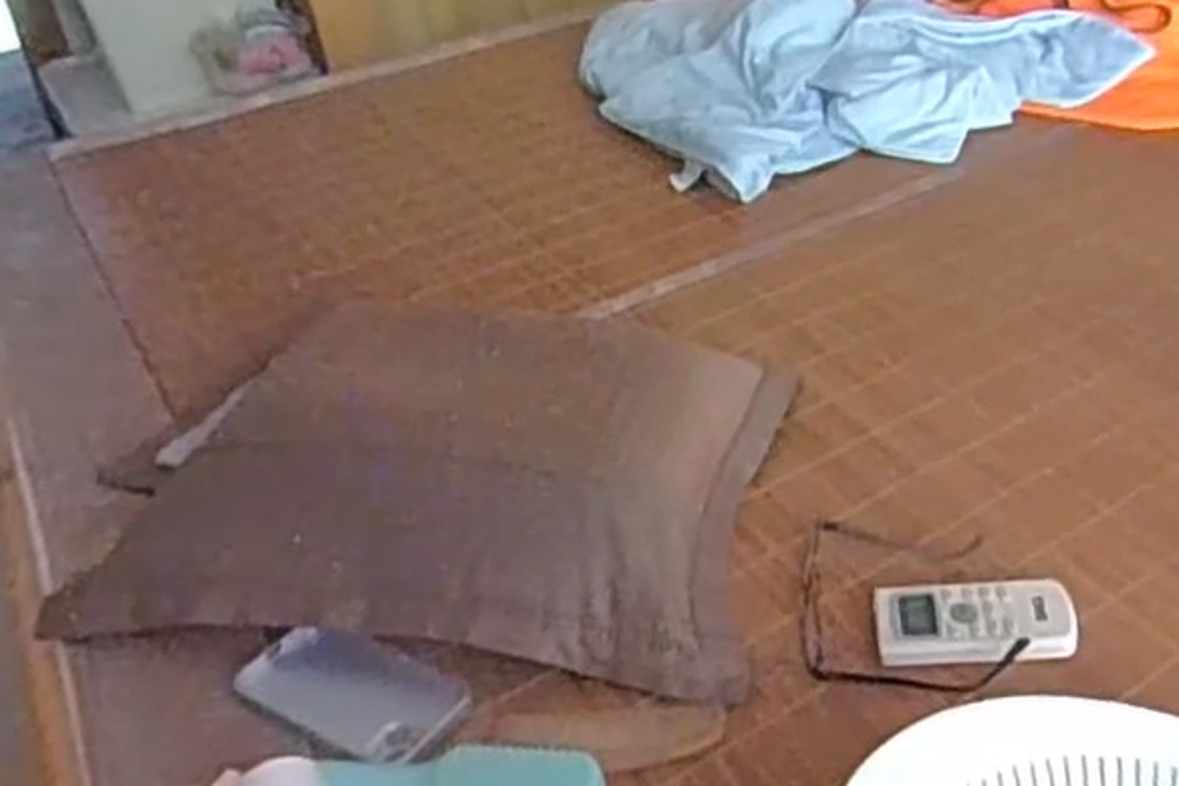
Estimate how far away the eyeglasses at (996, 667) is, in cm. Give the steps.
Endpoints: (799, 639), (1030, 639)
Real span ≈ 15.3 cm
Apparent span = 1030 − 799 = 231 px
Focal length ≈ 1220 px
Depth = focal length × real span ÷ apparent span = 1220 × 15.3 ÷ 231 = 80.8 cm
